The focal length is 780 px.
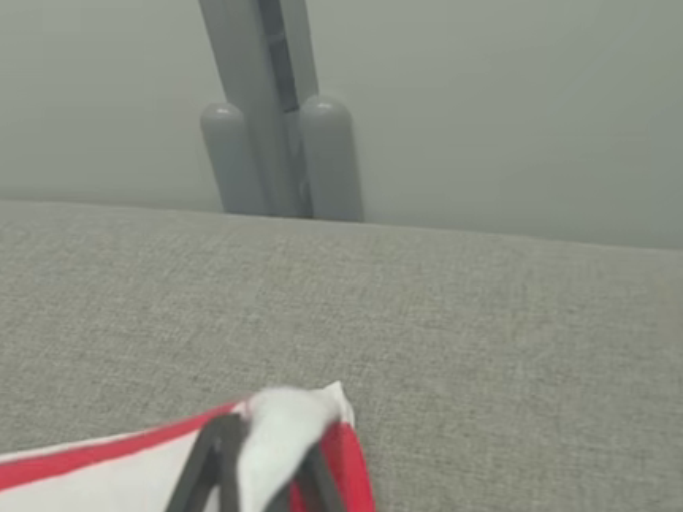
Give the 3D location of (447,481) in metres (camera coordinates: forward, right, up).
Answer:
(0.213, 0.028, -0.061)

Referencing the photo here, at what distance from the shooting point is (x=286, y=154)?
0.602 meters

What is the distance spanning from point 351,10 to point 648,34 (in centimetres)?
17.2

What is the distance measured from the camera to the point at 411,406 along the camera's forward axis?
0.233m

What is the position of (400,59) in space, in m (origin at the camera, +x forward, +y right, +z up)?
(0.519, 0.036, 0.126)

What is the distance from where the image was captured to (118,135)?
61.6cm

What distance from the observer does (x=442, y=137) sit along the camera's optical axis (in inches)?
21.82

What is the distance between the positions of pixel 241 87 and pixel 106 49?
102 millimetres

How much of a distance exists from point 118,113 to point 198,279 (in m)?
0.354

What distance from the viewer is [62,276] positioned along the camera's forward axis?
0.295 meters

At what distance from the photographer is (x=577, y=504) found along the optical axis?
206 mm

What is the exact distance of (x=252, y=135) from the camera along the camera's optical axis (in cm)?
58.5

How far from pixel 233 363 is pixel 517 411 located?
87 mm

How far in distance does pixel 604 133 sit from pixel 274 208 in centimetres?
24.6

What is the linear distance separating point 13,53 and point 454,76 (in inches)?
12.89

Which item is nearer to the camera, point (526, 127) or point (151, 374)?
point (151, 374)

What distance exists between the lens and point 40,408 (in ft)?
0.785

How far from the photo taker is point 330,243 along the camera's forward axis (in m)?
0.301

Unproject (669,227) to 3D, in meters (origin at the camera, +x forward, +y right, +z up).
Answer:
(0.558, 0.219, 0.018)
